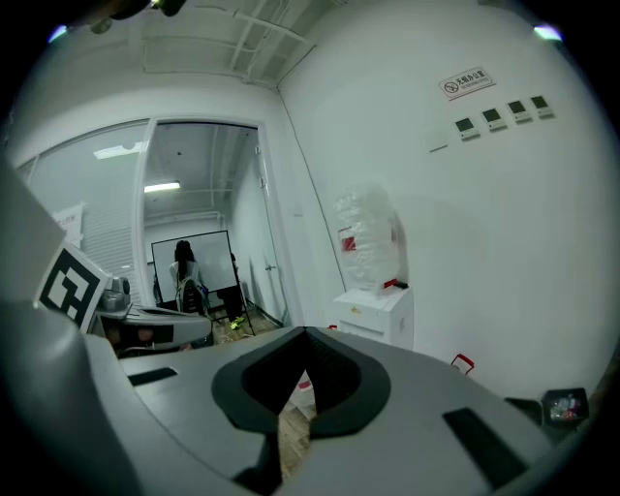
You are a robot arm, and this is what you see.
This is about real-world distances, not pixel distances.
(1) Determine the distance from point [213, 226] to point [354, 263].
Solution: Looks like 421 cm.
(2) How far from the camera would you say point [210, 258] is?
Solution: 192 cm, roughly.
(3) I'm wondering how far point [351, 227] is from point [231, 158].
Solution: ~319 cm
